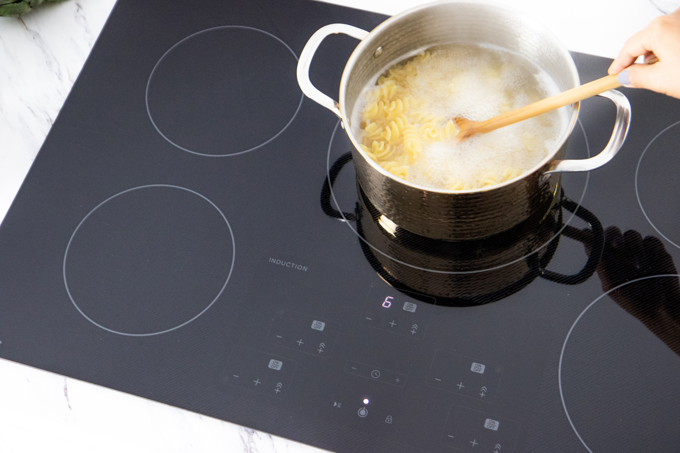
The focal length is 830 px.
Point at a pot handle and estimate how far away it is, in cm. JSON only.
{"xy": [311, 55], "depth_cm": 85.2}
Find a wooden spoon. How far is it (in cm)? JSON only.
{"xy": [539, 106], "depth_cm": 80.9}
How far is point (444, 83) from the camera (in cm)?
92.8
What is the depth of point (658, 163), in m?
0.91
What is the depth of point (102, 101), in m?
1.01
